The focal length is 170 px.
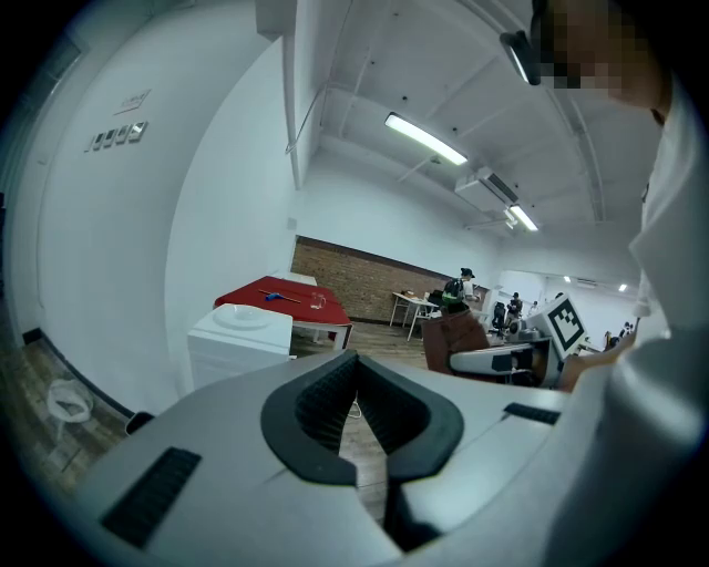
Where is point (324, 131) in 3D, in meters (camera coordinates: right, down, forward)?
(-0.488, -2.325, 2.107)

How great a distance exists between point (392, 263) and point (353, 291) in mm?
950

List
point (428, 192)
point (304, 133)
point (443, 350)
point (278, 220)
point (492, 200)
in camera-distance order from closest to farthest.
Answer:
point (443, 350)
point (304, 133)
point (278, 220)
point (492, 200)
point (428, 192)

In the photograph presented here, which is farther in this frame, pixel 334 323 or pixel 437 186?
pixel 437 186

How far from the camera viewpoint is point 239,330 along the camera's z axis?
1.300 feet

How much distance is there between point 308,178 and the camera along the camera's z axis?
2543 millimetres

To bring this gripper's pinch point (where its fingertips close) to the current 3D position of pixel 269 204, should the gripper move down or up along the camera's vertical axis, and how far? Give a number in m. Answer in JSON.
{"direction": "up", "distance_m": 0.726}

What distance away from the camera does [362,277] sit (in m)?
3.13

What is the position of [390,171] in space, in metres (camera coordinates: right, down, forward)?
(0.673, -2.059, 2.843)

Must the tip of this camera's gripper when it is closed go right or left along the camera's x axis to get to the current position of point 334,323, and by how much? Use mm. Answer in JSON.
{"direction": "left", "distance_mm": 131}

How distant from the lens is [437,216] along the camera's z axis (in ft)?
10.77

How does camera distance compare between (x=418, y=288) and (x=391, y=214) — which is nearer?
(x=391, y=214)

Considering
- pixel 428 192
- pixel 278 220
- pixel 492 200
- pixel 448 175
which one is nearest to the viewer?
pixel 278 220

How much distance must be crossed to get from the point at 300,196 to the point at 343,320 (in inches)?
93.74

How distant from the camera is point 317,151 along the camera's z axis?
2.51 meters

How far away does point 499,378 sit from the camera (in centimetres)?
14.1

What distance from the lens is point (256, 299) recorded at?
975 mm

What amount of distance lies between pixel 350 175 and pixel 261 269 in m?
2.27

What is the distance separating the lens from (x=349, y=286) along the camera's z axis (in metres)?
3.09

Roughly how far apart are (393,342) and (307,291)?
175.3 cm

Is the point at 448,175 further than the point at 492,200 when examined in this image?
Yes

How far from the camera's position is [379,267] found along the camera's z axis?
10.462 feet

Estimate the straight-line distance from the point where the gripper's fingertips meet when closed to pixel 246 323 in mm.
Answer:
454

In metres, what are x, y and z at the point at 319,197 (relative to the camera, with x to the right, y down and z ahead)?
(-0.599, -1.374, 2.639)

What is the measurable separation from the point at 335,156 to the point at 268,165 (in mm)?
2114

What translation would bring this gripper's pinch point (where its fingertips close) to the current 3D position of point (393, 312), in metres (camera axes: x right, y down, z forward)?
(0.791, 0.650, 3.268)

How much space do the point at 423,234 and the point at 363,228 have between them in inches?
50.81
